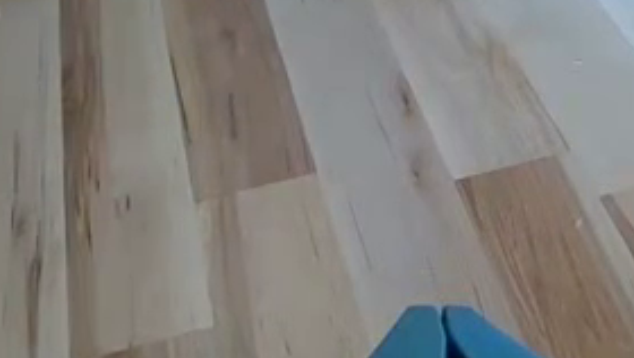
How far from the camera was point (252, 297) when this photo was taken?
0.230 m

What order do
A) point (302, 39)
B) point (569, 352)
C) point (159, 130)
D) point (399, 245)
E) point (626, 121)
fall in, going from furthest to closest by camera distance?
point (302, 39) > point (159, 130) > point (626, 121) > point (399, 245) > point (569, 352)

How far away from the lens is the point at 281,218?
9.79 inches

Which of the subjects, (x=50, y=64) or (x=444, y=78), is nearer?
(x=444, y=78)

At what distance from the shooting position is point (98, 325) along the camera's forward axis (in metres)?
0.230

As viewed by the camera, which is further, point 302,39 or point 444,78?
point 302,39

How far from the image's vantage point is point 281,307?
0.744 feet

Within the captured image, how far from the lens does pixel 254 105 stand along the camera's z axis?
285 millimetres

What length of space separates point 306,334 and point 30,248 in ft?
0.331

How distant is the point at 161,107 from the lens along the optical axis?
0.949ft

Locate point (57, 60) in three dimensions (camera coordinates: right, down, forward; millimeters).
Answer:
(-106, -49, 315)

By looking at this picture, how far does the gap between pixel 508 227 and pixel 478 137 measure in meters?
0.041

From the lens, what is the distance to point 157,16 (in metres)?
0.326

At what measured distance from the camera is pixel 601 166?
24.7cm

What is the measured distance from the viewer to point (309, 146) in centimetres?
26.9

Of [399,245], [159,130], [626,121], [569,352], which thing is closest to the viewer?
[569,352]

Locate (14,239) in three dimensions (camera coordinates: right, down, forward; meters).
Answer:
(-0.101, 0.021, 0.256)

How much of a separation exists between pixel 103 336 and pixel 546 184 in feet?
0.496

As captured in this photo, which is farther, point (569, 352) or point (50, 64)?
point (50, 64)

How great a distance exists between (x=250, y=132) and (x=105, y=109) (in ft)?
0.197

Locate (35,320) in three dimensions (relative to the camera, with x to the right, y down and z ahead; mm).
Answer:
(-87, 44, 234)

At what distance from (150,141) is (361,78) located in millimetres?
83

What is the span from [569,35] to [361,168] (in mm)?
107
